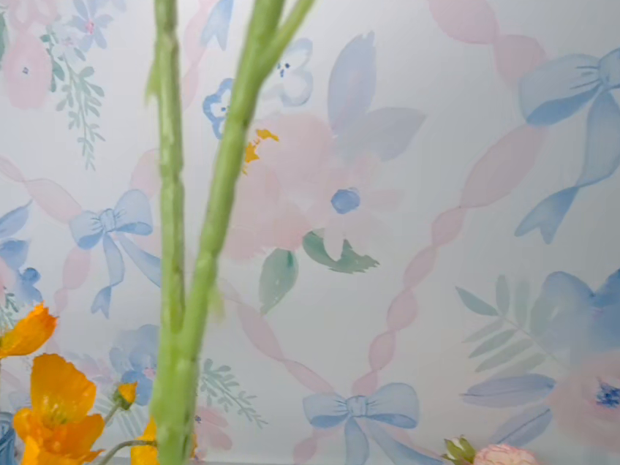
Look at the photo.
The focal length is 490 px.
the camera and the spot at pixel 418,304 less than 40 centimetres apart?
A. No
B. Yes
A
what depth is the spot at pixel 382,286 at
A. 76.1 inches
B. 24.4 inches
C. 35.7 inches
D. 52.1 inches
B
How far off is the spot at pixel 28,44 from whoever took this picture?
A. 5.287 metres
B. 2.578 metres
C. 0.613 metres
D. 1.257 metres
C
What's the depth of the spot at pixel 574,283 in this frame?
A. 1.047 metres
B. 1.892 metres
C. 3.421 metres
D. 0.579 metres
D
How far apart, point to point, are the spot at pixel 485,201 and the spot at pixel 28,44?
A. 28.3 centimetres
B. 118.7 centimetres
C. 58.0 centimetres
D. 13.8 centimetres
C
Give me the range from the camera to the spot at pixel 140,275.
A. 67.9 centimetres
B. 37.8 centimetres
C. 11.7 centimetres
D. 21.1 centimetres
A
